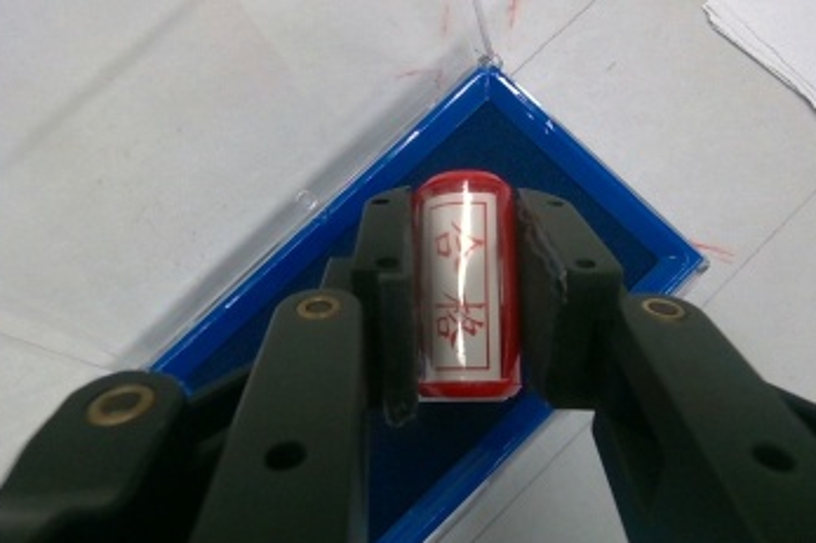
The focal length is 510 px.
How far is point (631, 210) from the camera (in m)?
0.14
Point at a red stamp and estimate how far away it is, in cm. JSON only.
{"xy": [464, 287], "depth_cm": 10.2}
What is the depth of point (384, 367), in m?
0.09
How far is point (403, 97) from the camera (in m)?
0.17
